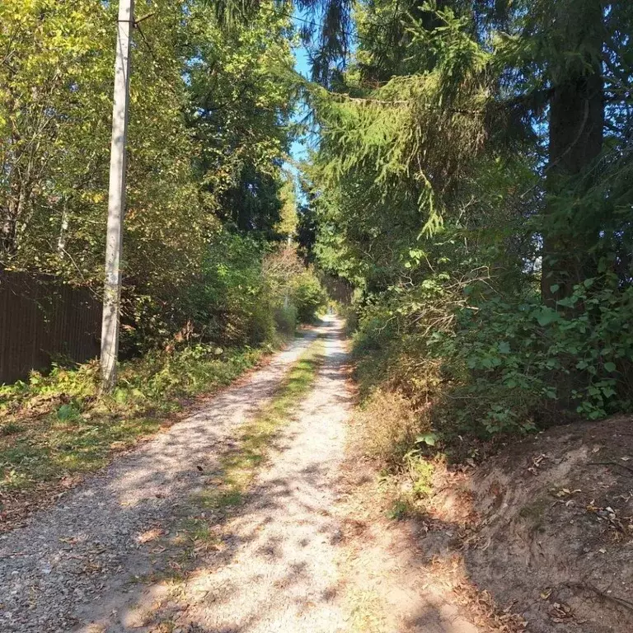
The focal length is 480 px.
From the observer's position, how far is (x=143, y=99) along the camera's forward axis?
9398 mm

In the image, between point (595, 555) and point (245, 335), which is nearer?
point (595, 555)

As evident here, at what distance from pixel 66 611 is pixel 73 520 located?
1.31 meters

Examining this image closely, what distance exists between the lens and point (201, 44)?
53.5ft

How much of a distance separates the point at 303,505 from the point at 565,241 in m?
3.68

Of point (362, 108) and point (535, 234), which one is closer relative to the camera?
point (535, 234)

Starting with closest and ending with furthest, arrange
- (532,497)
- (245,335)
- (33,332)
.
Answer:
1. (532,497)
2. (33,332)
3. (245,335)

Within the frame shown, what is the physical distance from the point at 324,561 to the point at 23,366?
690 centimetres

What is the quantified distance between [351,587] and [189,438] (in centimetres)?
399

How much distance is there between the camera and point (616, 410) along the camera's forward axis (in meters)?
4.36

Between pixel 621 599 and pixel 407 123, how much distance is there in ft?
17.6

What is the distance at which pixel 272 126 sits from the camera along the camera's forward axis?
732 inches

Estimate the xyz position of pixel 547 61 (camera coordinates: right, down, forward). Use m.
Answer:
(2.11, -2.33, 4.41)

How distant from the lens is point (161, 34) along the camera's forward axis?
34.3 ft

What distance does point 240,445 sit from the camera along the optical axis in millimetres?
6715

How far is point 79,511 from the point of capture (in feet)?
14.4

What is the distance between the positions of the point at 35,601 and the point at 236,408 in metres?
6.00

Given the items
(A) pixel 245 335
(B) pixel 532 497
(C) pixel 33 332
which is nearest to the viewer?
(B) pixel 532 497

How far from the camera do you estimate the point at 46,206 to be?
27.9 ft

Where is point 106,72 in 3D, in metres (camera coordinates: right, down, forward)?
(-3.58, -4.17, 8.26)

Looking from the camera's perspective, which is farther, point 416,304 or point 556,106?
point 416,304

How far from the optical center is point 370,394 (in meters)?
9.16

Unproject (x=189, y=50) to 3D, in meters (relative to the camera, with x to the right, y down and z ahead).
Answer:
(-4.19, -8.81, 16.03)
